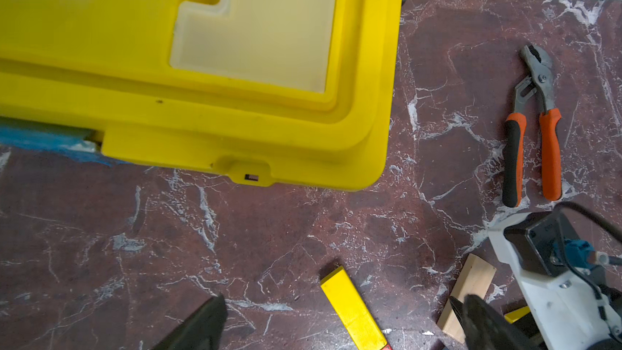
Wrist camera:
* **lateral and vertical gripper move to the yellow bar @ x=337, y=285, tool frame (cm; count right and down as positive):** (-0.6, 13.8)
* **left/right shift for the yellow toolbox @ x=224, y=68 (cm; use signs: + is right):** -5.3
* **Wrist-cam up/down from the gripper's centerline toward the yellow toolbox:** up
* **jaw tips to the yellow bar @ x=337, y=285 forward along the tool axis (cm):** 12.0
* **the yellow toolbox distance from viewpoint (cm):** 10.8
